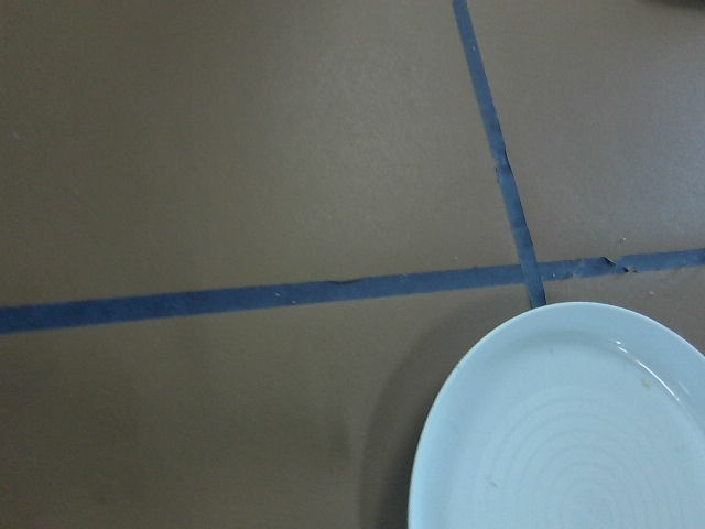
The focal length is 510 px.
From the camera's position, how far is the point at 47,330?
0.190 metres

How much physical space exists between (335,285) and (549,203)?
0.127m

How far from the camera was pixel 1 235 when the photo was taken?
0.194 meters

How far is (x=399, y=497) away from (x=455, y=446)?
3.1cm

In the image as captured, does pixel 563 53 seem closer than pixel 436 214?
No

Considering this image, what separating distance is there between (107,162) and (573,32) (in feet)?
0.903

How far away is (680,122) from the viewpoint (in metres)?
0.315

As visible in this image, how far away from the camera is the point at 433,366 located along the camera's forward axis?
0.227 metres

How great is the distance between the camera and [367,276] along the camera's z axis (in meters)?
0.231

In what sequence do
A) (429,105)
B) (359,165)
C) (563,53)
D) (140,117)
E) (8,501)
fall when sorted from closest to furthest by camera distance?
1. (8,501)
2. (140,117)
3. (359,165)
4. (429,105)
5. (563,53)

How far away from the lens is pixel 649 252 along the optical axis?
0.915ft

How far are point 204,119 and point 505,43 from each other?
0.178 meters

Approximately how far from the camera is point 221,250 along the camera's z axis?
0.710 ft

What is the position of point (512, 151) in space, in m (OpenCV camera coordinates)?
(0.085, -0.062, 0.274)

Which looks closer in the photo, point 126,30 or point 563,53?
point 126,30

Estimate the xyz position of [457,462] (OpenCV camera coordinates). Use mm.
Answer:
(43, 81, 212)

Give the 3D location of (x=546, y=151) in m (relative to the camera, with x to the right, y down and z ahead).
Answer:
(0.106, -0.063, 0.280)

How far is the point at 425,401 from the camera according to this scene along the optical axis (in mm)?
221

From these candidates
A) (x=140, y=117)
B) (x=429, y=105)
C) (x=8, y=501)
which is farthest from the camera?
(x=429, y=105)

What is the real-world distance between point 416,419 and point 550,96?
0.648 feet

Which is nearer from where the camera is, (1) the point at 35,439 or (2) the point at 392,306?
(1) the point at 35,439

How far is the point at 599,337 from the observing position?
24.5cm

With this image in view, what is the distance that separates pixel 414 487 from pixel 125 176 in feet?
0.555
